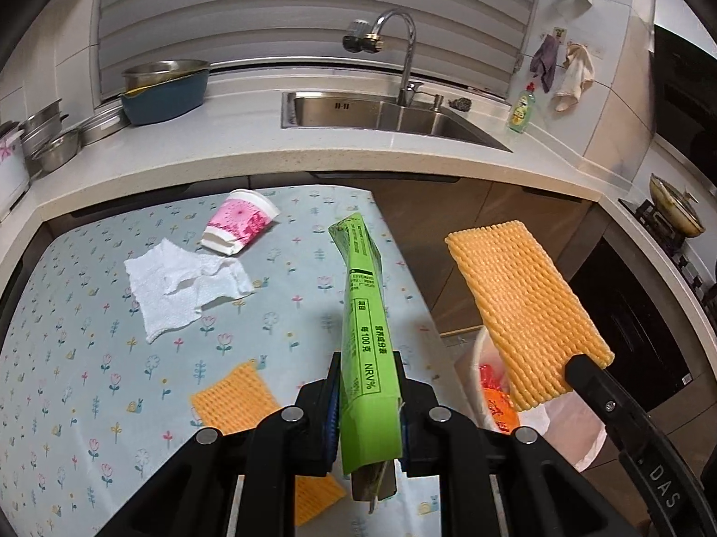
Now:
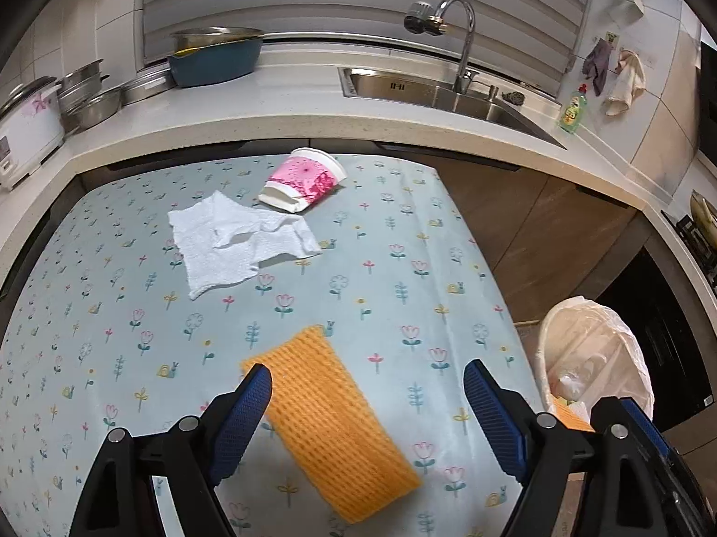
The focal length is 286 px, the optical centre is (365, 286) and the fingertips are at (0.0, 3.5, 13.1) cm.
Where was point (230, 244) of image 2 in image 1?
[177, 290]
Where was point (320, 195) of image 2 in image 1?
[253, 235]
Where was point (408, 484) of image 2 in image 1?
[333, 496]
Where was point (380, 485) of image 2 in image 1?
[309, 496]
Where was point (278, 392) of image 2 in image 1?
[220, 421]
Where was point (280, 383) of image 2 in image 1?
[221, 412]
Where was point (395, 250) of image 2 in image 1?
[323, 283]
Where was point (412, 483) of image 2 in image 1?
[336, 494]
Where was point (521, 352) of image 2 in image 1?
[449, 369]
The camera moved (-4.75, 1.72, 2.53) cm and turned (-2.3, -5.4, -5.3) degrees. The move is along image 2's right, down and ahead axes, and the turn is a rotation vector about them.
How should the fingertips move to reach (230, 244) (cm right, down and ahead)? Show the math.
Match in image 1: (177, 290)
Lens distortion: too large to triangulate
Estimated depth ≈ 26.5 cm
Right of the camera ≈ -13.8 cm
Down from the camera ≈ -4.2 cm
From the fingertips = (right, down, depth) - fingertips = (-13.8, -4.2, 26.5) - (0.0, 3.5, 13.1) = (-13.8, -7.7, 13.4) cm
Between the fingers? no
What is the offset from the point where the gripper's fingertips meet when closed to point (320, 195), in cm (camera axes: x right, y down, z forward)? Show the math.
Match in image 1: (253, 235)
Lens distortion: too large to triangulate
Estimated depth ≈ 31.4 cm
Right of the camera ≈ -5.3 cm
Down from the camera ≈ -10.4 cm
From the fingertips = (right, down, depth) - fingertips = (-5.3, -10.4, 31.4) - (0.0, 3.5, 13.1) = (-5.3, -13.9, 18.3) cm
Between the fingers? no
